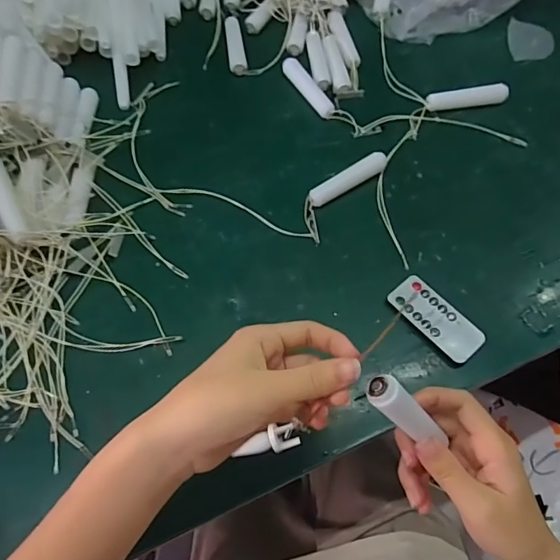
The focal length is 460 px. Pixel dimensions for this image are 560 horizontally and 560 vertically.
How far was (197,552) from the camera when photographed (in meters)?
0.60

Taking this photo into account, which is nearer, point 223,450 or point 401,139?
point 223,450

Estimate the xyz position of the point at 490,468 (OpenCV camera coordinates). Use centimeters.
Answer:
(13.0, 11.6, 27.6)

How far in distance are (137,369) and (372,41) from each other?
0.47m

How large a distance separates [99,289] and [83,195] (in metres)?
0.10

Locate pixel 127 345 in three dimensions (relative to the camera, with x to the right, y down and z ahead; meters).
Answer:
(-0.131, 0.057, 0.396)

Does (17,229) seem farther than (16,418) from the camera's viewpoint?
Yes

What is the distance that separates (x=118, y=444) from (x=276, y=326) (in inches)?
4.41

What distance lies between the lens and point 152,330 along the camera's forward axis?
0.40 metres

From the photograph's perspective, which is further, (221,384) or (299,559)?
(299,559)

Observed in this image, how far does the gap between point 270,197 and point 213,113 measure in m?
0.14

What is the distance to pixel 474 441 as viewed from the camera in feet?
0.94

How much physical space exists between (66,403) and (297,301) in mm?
207

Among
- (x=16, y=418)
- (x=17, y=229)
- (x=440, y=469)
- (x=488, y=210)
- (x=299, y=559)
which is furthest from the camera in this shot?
(x=299, y=559)

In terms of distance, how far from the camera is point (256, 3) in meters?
0.60

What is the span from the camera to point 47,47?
54.7 centimetres

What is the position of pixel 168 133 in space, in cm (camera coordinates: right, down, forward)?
(-12.2, -16.0, 51.7)

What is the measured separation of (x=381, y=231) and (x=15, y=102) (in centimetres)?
36.6

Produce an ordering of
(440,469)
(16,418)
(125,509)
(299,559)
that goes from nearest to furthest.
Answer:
(125,509) → (440,469) → (16,418) → (299,559)

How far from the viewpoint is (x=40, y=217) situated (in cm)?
42.5

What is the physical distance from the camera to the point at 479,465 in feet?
0.93

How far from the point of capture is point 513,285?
417mm

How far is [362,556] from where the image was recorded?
1.729 feet
